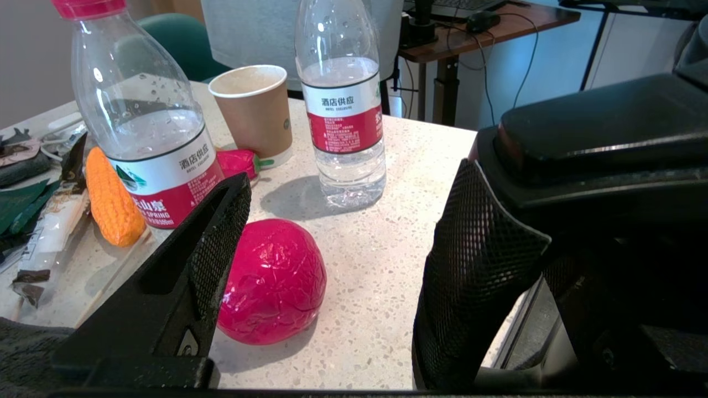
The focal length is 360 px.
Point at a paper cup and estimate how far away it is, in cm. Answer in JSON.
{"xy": [254, 108], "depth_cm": 35.3}
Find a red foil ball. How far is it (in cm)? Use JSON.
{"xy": [274, 282], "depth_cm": 20.3}
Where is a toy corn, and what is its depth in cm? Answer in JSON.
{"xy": [111, 201], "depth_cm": 32.0}
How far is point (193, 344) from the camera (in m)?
0.081
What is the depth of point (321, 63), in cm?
26.0
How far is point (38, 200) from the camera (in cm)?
35.0
